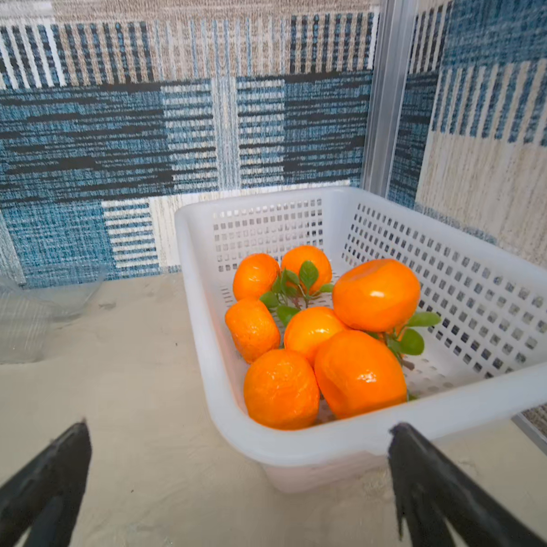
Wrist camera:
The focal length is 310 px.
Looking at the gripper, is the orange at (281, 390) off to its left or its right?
right
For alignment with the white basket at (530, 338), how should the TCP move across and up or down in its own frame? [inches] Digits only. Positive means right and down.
[8.6, 2.3]
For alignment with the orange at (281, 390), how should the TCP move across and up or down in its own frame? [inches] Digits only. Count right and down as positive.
[1.1, 3.2]
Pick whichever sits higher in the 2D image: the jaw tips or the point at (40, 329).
the point at (40, 329)
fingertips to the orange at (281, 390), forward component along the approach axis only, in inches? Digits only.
3.9
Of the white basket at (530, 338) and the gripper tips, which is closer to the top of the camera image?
the white basket at (530, 338)
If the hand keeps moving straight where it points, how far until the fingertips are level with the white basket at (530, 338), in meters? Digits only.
0.127
